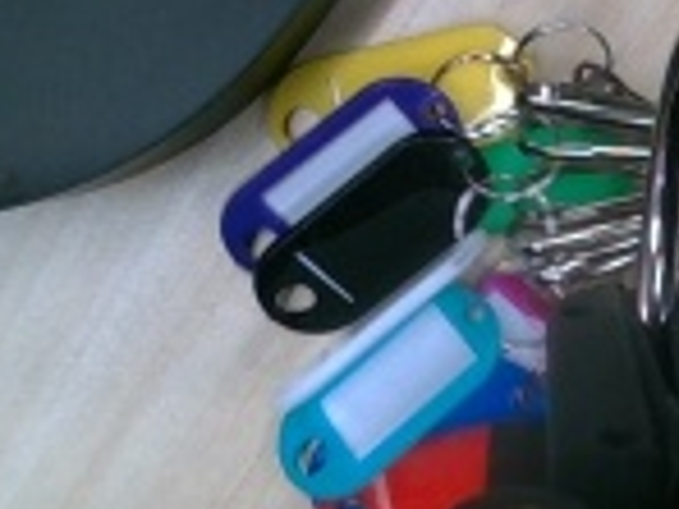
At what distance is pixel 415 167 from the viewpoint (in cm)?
17.3

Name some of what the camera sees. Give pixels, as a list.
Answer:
- key ring (676, 167)

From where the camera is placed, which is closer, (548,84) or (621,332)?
(621,332)

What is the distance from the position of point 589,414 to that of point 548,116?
0.316ft

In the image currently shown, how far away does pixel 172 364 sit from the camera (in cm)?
19.1

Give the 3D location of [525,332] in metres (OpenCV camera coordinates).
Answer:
(0.033, 0.014, 0.171)

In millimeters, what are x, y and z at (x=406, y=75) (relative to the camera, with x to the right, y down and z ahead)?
(12, -32, 180)

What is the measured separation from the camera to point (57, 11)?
185mm

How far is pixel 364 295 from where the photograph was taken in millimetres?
178

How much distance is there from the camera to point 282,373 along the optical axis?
0.19 m

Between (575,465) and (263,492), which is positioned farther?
(263,492)

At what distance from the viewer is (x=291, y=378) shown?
0.621 ft

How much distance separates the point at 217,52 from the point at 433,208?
0.153 feet

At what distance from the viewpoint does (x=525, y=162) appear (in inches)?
6.78

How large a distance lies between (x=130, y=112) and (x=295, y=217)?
0.04 m

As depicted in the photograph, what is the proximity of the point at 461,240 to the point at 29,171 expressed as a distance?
76mm

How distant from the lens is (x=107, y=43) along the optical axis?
185mm

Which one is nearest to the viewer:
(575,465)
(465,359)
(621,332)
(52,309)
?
(575,465)
